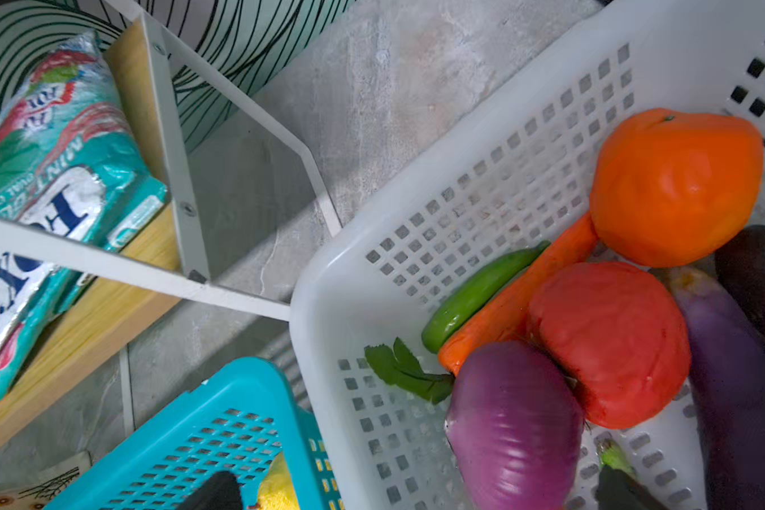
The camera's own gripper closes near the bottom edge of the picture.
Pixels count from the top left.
the orange carrot seen at column 514, row 297 distance (gripper tips):
149 mm
the purple onion seen at column 514, row 433 from gripper fingertips:
70 mm
